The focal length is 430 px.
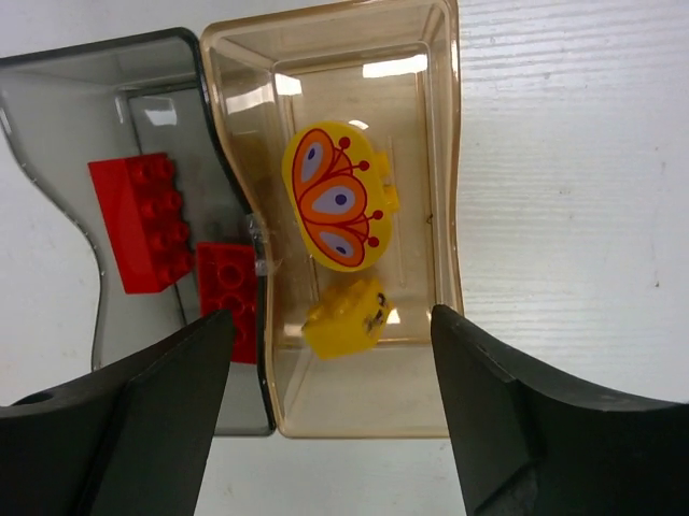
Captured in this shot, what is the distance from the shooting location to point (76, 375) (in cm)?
26.8

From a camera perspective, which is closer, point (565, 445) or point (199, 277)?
point (565, 445)

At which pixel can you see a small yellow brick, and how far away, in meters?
(347, 318), 0.178 meters

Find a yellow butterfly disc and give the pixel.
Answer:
[336, 194]

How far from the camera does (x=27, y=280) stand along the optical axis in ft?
0.814

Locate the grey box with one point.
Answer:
[65, 119]

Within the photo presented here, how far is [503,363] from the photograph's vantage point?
0.091 m

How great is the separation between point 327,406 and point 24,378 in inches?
8.61

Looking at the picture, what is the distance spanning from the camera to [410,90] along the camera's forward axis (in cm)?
19.0

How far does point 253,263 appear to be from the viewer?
200mm

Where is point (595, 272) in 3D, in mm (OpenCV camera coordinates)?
(123, 6, 208)

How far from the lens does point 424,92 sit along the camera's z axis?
189 mm

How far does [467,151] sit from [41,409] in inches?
7.17

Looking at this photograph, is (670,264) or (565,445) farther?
(670,264)

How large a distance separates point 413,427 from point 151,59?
0.176 metres

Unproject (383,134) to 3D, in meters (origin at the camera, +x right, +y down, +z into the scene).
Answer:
(0.017, -0.059, 0.198)

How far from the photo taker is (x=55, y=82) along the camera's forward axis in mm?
162

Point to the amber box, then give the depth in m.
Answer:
[355,403], 0.193 m

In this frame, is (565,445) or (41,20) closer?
(565,445)

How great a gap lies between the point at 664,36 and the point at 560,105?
4.5 centimetres

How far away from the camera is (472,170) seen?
19.9 cm
